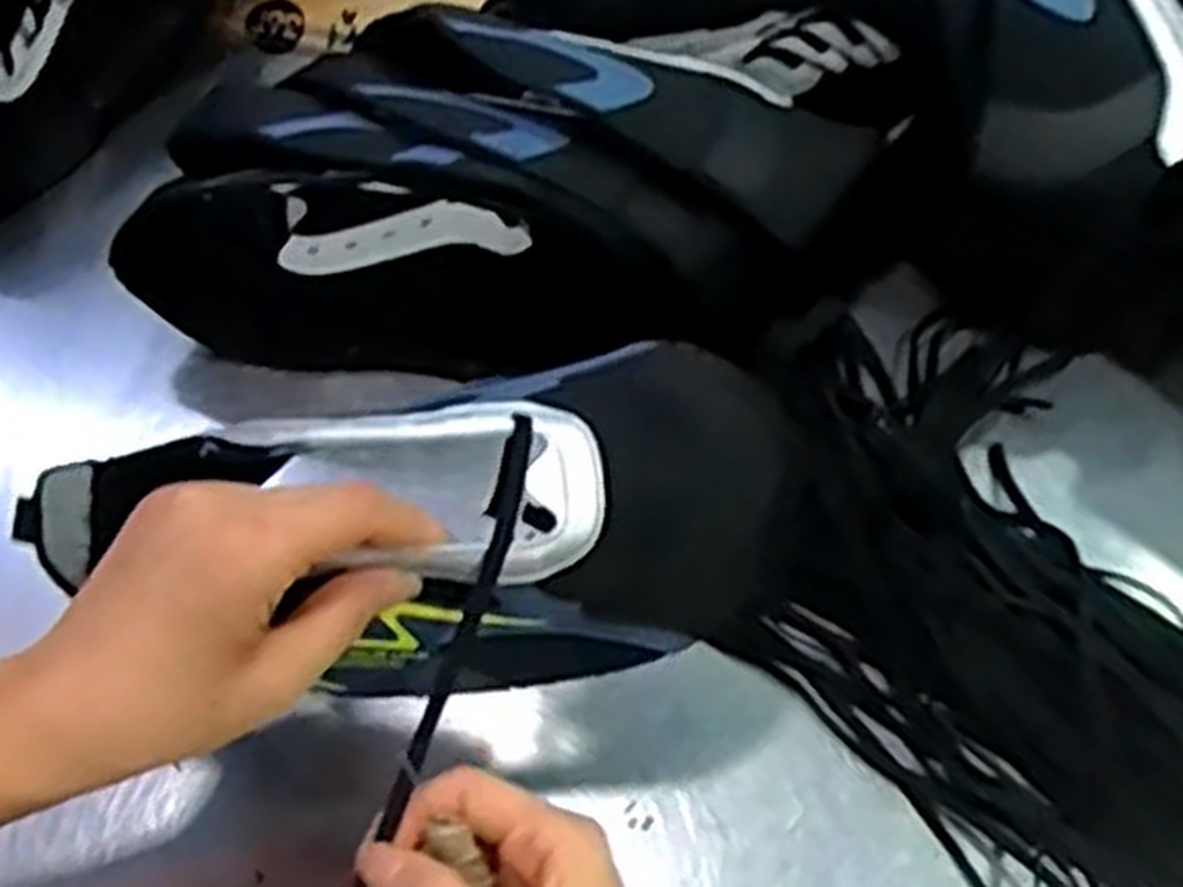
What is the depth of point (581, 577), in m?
0.408
